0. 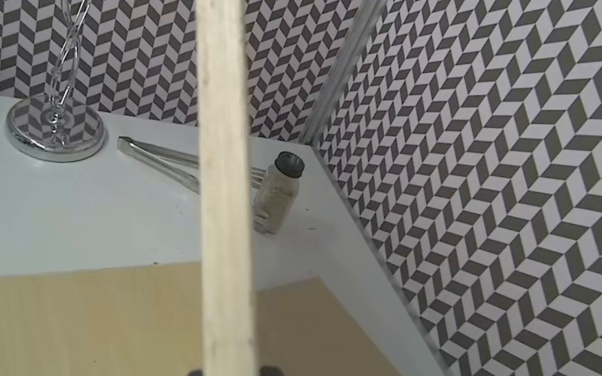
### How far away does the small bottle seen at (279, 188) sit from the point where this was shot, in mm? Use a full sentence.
The scene depth at the small bottle seen at (279, 188) is 650 mm.

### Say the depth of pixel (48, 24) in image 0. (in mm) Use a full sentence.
The scene depth at pixel (48, 24) in image 0 is 629 mm.

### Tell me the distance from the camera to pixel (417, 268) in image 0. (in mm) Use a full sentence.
The range from the camera to pixel (417, 268) in image 0 is 714 mm.

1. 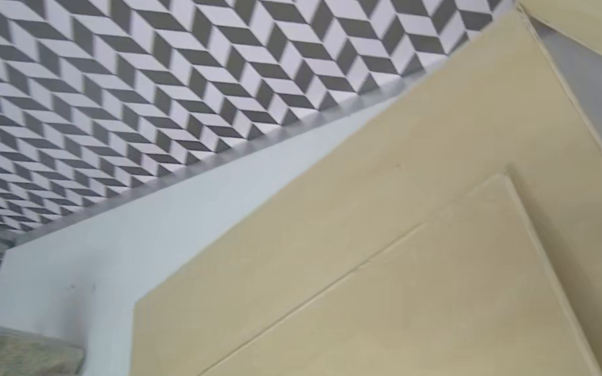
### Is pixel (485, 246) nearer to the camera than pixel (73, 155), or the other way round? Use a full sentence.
Weighing pixel (73, 155) against pixel (485, 246) for camera distance, the nearer is pixel (485, 246).

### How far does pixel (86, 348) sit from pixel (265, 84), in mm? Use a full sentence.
The real-world distance between pixel (265, 84) and pixel (86, 348) is approximately 331 mm.

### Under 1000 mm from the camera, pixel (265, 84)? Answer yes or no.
Yes

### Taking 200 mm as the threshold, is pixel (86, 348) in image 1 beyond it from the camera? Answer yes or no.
Yes

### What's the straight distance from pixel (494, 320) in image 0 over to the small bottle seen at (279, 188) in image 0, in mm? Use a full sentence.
The distance separating pixel (494, 320) in image 0 and the small bottle seen at (279, 188) in image 0 is roughly 292 mm.

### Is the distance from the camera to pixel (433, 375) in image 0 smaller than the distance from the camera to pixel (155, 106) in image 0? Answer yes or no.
Yes

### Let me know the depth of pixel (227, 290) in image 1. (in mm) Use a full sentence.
The distance between the lens and pixel (227, 290) in image 1 is 412 mm.

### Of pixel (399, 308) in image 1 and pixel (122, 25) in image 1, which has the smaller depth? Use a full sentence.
Between pixel (399, 308) in image 1 and pixel (122, 25) in image 1, the one more in the foreground is pixel (399, 308) in image 1.

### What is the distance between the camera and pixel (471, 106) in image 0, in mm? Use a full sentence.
From the look of it, pixel (471, 106) in image 0 is 660 mm from the camera.

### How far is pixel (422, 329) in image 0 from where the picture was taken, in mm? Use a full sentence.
From where the picture was taken, pixel (422, 329) in image 0 is about 705 mm away.

